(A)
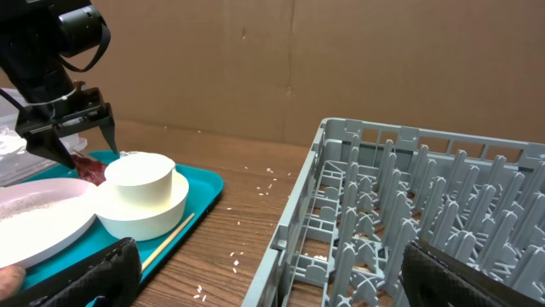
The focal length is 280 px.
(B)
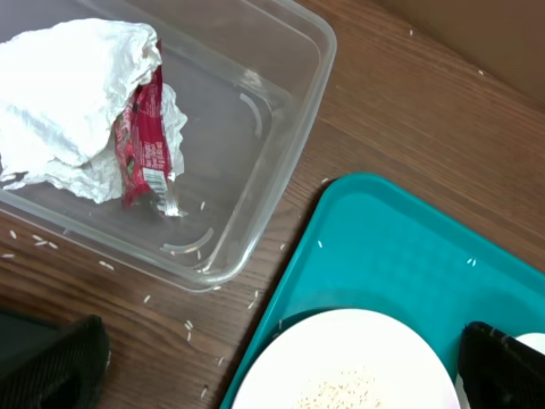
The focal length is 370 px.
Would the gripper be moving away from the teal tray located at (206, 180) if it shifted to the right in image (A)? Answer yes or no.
Yes.

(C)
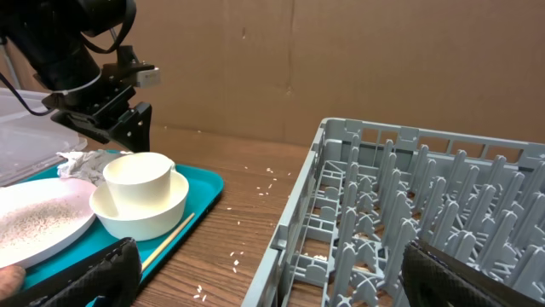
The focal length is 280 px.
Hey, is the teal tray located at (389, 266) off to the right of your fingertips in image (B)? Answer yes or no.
Yes.

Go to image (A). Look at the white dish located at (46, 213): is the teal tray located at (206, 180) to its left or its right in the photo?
right

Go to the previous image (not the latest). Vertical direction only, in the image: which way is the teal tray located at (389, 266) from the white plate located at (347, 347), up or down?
up

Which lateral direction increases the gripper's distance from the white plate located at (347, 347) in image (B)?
left

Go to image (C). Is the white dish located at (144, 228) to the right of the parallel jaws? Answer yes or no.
No.

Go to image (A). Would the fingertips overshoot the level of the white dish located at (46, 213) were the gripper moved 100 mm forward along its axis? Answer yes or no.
No.

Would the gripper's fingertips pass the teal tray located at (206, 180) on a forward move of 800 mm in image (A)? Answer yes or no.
Yes.

